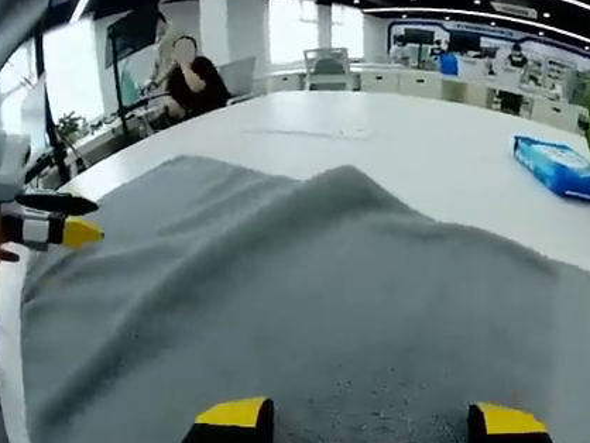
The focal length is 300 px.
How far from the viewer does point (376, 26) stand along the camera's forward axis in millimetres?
5590

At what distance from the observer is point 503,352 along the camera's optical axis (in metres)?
0.118

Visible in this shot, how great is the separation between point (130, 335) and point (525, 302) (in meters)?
0.262

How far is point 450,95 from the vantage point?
7.733 feet

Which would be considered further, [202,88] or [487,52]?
[487,52]

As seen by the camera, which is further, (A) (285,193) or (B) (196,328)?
(A) (285,193)

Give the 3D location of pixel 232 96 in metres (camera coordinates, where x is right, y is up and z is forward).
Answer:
(-0.548, 1.011, 2.247)

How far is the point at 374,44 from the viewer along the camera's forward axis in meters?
5.800

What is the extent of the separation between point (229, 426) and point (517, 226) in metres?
0.268

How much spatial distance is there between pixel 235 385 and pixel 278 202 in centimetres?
16.4

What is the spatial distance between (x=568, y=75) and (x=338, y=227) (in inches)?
134.22

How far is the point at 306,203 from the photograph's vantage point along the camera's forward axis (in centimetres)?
25.4

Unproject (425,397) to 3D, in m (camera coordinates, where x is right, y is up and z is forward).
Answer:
(0.057, -0.080, 0.109)

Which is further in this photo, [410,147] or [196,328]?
[410,147]

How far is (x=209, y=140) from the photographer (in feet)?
1.980

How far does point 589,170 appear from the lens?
0.241 meters

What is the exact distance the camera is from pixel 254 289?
0.193m

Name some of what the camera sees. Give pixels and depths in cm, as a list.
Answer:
- person (191, 74): 186.8 cm
- white table (410, 130): 50.5 cm
- blue packet (565, 168): 24.7 cm
- grey towel (353, 285): 18.3 cm
